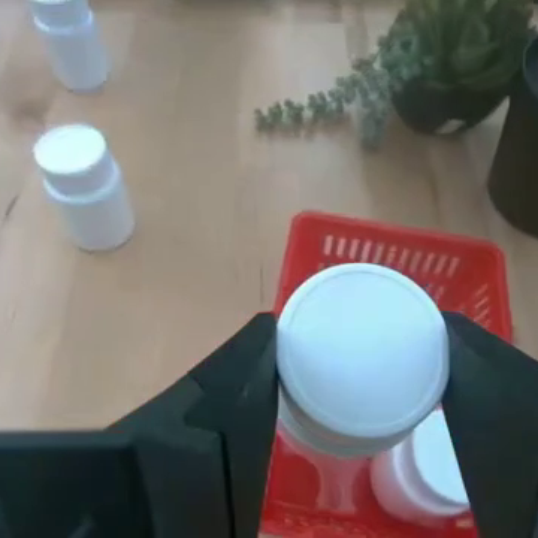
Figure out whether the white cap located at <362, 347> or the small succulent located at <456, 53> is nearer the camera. The white cap.
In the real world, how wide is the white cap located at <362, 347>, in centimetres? 3.3 centimetres.
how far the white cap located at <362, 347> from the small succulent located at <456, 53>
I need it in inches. 10.8 inches.
